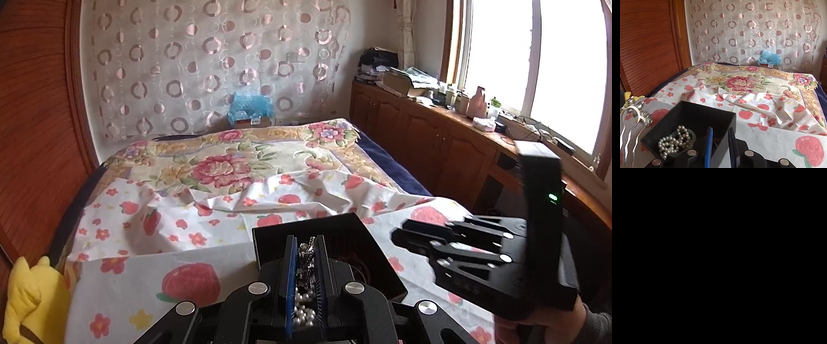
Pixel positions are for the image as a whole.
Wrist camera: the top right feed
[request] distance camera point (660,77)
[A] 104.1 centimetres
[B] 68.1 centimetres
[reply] [A] 104.1 centimetres
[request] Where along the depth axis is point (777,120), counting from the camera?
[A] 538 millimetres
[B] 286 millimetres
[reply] [A] 538 millimetres
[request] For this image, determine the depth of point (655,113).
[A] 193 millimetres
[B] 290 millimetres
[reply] [B] 290 millimetres
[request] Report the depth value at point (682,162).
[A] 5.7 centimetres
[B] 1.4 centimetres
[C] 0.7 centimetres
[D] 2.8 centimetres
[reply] [A] 5.7 centimetres
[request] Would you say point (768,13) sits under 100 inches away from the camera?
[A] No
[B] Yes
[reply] [B] Yes
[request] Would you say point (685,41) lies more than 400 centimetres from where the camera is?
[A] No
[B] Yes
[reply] [A] No
